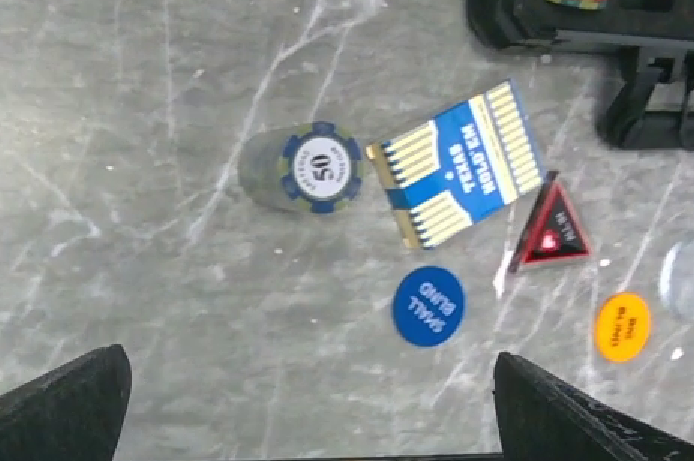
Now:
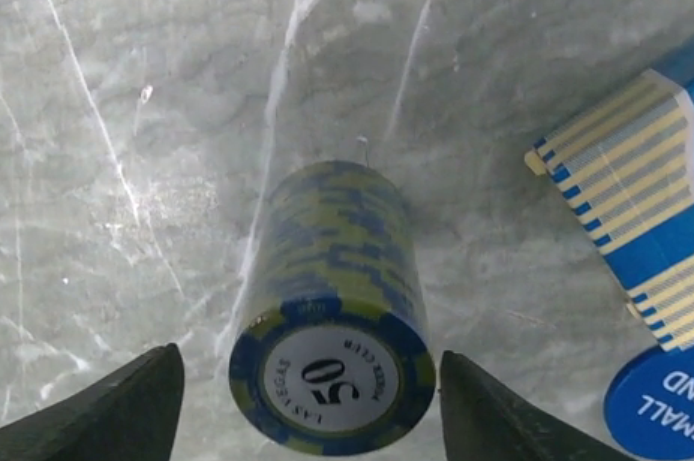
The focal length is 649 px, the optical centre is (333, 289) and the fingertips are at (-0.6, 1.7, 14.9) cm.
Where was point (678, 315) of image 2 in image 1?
[430, 227]
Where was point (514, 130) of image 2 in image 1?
[360, 137]
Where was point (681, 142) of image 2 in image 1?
[430, 141]
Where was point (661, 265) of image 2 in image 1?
[423, 198]
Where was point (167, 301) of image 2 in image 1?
[169, 194]
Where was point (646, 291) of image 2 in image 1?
[418, 211]
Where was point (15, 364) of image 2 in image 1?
[45, 224]
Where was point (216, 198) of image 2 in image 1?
[216, 137]
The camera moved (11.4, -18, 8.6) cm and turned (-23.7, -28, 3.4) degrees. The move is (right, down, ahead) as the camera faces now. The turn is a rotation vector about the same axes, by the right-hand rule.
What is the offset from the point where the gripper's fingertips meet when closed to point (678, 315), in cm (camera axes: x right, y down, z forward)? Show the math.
In image 1: (430, 227)
Lens distortion: small
Corrected for the turn = (430, 227) rotated by (23.7, 28, -3.4) degrees = (856, -159)
Parallax in y = -159 − 315 = -474 px
Pixels from centre = -159 − 289 = -448 px
Depth = (focal length × move down − pixels from centre × move ahead) ÷ parallax = (649 × (-18) − (-448) × 8.6) ÷ (-474) = (-11682 − (-3852.8)) ÷ (-474) = -7829.2 ÷ (-474) = 16.5 cm
Right of the camera = (x − centre x) × depth ÷ focal length = (678 − 333) × 16.5 ÷ 649 = 8.8 cm
Down from the camera = (y − centre y) × depth ÷ focal length = (315 − 289) × 16.5 ÷ 649 = 0.7 cm
From the fingertips = (right, down, depth) − fingertips = (8.8, 0.7, 16.5) − (-0.6, 1.7, 14.9) = (9.4, -1.0, 1.6) cm
Is that point where the fingertips would close? no
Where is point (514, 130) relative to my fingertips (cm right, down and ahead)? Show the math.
In image 1: (360, 137)
Lens distortion: small
Corrected for the turn = (360, 137) rotated by (23.7, 28, -3.4) degrees = (748, -282)
Parallax in y = -282 − 130 = -412 px
Pixels from centre = -282 − 289 = -571 px
Depth = (focal length × move down − pixels from centre × move ahead) ÷ parallax = (649 × (-18) − (-571) × 8.6) ÷ (-412) = (-11682 − (-4910.6)) ÷ (-412) = -6771.4 ÷ (-412) = 16.4 cm
Right of the camera = (x − centre x) × depth ÷ focal length = (514 − 333) × 16.4 ÷ 649 = 4.6 cm
Down from the camera = (y − centre y) × depth ÷ focal length = (130 − 289) × 16.4 ÷ 649 = -4.0 cm
From the fingertips = (right, down, depth) − fingertips = (4.6, -4.0, 16.4) − (-0.6, 1.7, 14.9) = (5.2, -5.7, 1.5) cm
Is that point where the fingertips would close? no
